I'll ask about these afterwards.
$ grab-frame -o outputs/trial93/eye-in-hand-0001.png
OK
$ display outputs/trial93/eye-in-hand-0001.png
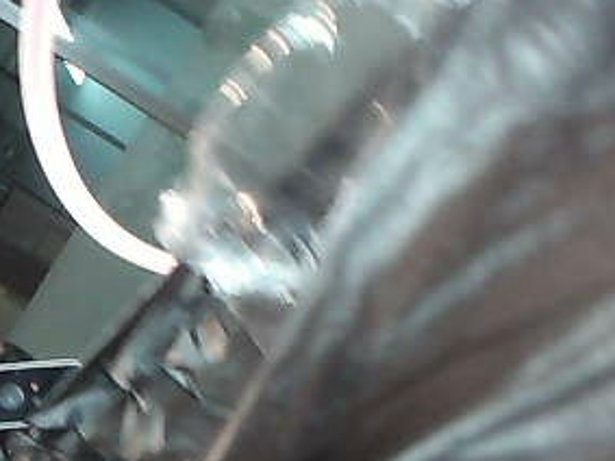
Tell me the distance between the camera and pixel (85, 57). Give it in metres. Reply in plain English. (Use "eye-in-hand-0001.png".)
Relative to the camera, pixel (85, 57) sits at a depth of 2.94 meters.

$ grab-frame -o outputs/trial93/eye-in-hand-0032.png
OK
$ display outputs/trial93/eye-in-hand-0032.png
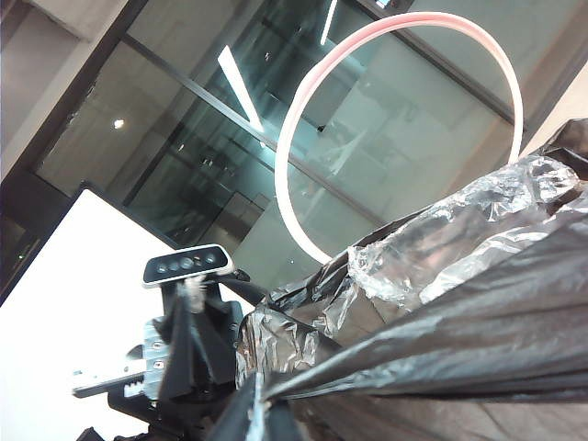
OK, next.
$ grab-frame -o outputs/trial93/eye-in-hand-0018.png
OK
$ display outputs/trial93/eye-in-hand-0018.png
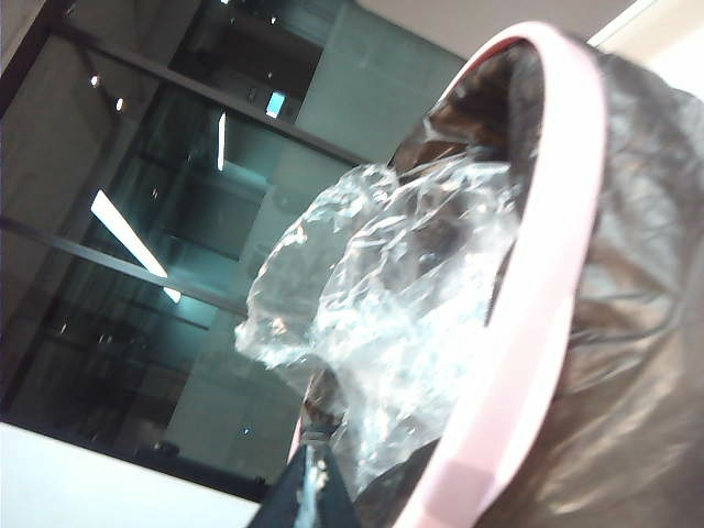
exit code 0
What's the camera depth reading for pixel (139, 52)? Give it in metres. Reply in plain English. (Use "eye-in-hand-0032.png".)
The image puts pixel (139, 52) at a depth of 2.81 meters.

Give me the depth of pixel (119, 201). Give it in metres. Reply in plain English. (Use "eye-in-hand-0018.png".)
Looking through the camera, pixel (119, 201) is about 3.14 meters away.

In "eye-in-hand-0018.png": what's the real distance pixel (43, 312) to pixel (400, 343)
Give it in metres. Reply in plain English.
The real-world distance between pixel (43, 312) and pixel (400, 343) is approximately 3.37 meters.

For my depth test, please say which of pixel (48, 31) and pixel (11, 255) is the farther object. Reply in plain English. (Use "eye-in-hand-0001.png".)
Of pixel (48, 31) and pixel (11, 255), the one farther from the camera is pixel (11, 255).

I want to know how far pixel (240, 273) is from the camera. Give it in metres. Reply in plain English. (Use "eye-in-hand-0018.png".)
The range from the camera to pixel (240, 273) is 2.87 meters.

